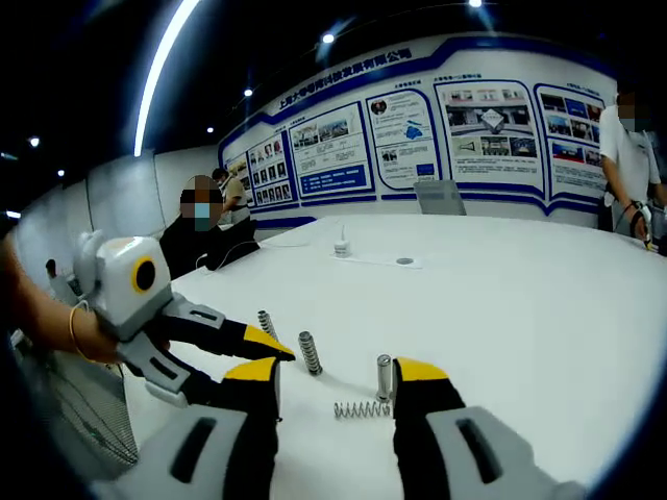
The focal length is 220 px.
Prompt: Depth reading at the spot at pixel (162, 181) in m? No need to be exact. Just the number.
Response: 3.3

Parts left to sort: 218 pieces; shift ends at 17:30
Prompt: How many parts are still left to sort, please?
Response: 218 pieces

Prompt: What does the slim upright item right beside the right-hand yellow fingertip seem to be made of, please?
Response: Shiny metal

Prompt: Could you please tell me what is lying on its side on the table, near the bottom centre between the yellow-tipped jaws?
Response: It is a small coil spring.

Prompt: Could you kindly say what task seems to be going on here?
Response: Someone seems to be using grippers to handle or sort small springs and metal parts on a white table.

Prompt: Quick one: the loose spring at pixel (363, 408) nearer the lens than the spot at pixel (414, 171)? Answer yes or no.
Response: Yes.

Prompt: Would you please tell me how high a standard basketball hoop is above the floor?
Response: 10 feet (about 3.05 metres)

Prompt: Identify the one closer to the camera: the spot at pixel (286, 261) or the spot at pixel (465, 322).
Response: spot at pixel (465, 322)

